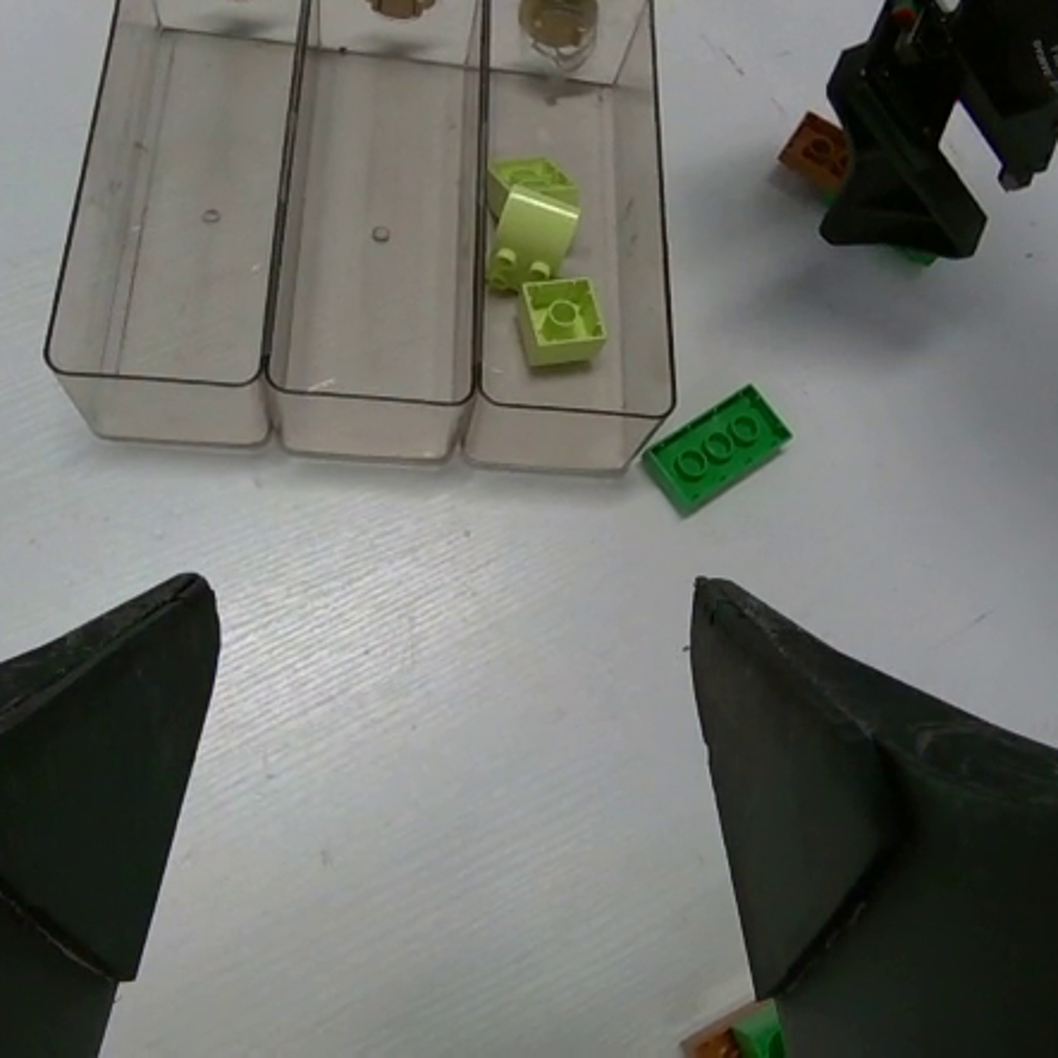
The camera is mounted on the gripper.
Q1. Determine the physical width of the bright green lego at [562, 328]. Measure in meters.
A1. 0.037m

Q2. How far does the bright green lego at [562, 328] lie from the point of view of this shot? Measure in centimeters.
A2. 41.4cm.

